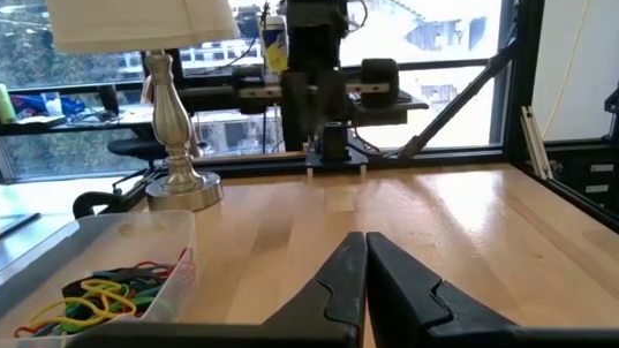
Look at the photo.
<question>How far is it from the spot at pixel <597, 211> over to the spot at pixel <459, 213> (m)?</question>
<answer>0.190 m</answer>
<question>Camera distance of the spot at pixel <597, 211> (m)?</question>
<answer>0.503 m</answer>
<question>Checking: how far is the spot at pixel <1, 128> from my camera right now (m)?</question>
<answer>2.236 m</answer>
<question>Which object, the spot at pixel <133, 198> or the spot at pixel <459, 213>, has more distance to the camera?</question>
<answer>The spot at pixel <133, 198></answer>
